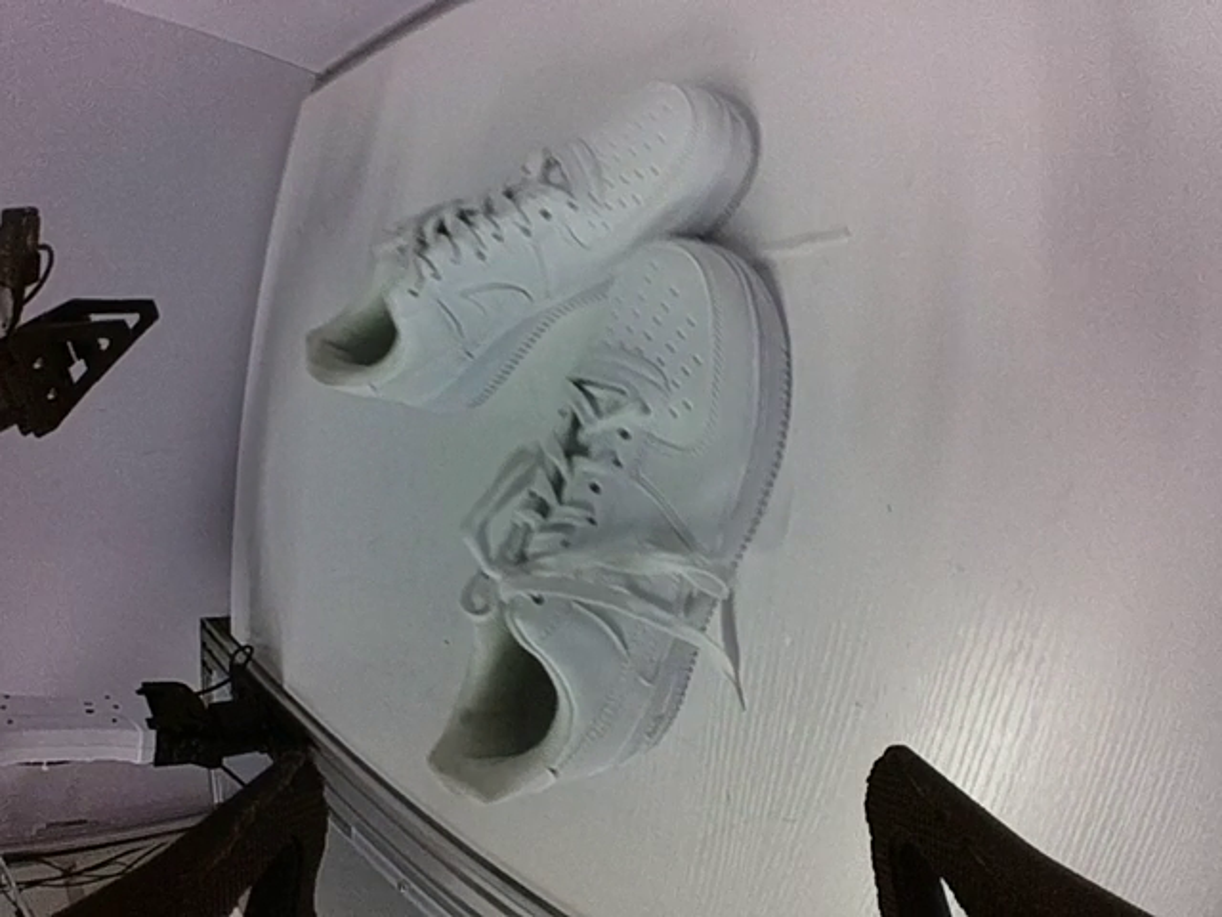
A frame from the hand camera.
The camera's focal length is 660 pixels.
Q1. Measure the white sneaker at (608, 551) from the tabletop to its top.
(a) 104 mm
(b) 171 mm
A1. a

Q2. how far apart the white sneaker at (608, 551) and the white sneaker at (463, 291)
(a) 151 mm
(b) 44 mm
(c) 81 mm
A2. a

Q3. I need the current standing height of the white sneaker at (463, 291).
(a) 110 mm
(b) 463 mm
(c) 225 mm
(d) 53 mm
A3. a

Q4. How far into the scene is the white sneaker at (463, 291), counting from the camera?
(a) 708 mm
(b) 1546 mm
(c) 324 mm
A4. c

